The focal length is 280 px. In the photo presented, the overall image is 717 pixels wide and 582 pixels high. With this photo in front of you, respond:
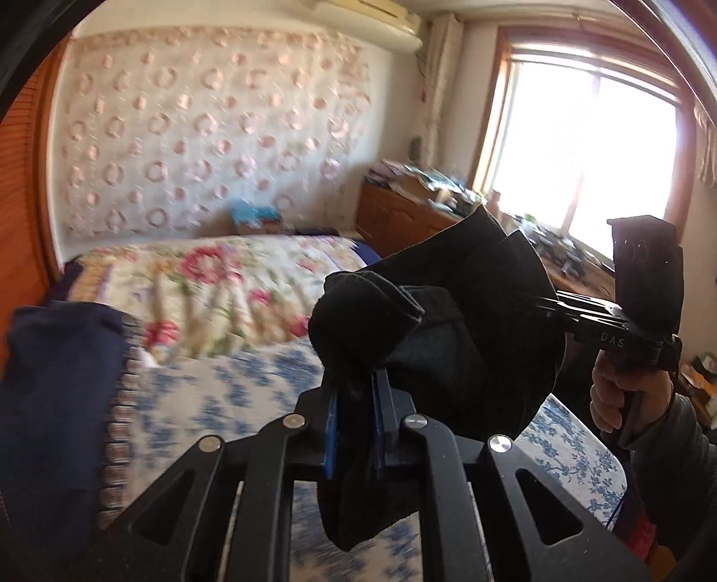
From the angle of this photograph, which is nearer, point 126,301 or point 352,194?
point 126,301

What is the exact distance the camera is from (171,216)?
145.1cm

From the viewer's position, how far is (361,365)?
0.100 meters

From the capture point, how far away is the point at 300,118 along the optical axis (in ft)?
5.053

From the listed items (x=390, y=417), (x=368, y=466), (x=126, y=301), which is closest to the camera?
(x=390, y=417)

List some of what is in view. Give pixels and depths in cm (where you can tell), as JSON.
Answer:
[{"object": "black garment", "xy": [471, 340]}, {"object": "dark blue folded cloth", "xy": [49, 381]}, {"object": "blue-flowered white cover", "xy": [233, 394], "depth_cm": 25.4}]

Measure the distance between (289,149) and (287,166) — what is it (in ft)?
0.406

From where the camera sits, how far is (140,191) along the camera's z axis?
1239 mm

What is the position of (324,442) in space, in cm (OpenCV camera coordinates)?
(-0.9, 4.1, 6.9)

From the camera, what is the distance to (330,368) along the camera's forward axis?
9.8 cm

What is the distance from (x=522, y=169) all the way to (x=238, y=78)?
6.266ft

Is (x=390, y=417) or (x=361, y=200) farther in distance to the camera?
(x=361, y=200)

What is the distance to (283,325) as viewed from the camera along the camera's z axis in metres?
0.754

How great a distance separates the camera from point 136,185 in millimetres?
1200

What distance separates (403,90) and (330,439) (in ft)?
7.947

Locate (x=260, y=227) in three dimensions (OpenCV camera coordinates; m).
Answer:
(-0.605, -0.432, 1.613)

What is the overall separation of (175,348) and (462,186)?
1859 mm

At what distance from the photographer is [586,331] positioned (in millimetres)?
150
